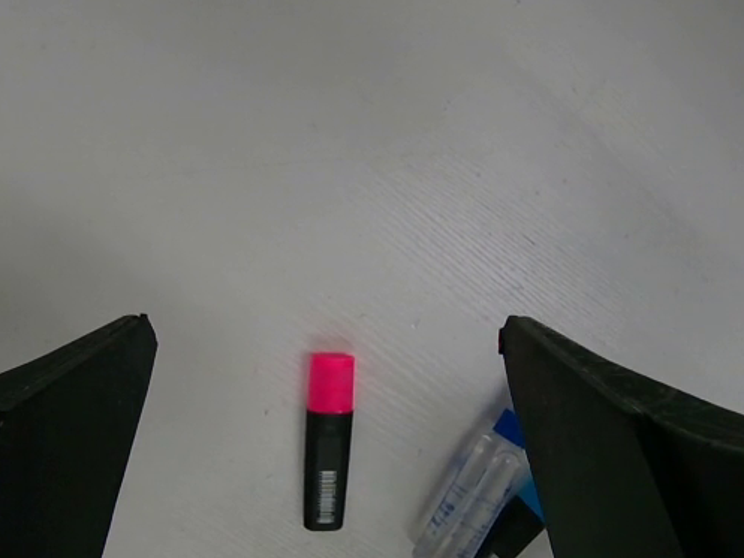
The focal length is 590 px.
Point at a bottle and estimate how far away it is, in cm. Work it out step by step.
Pixel: (490, 471)
Edges: (446, 476), (498, 511)
Size in pixels = √((498 - 446)² + (511 - 476)²) = 63 px
True size ≈ 3.6 cm
Depth = focal length × true size / size in pixels = 590 × 3.6 / 63 = 33.7 cm
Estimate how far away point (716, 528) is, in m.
0.06
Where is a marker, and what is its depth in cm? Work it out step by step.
Pixel: (331, 368)
Edges: (323, 531), (333, 353)
Size in pixels = √((333 - 323)² + (531 - 353)²) = 178 px
True size ≈ 10.6 cm
Depth = focal length × true size / size in pixels = 590 × 10.6 / 178 = 35.1 cm
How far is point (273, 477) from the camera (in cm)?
35.0
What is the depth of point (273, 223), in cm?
34.4
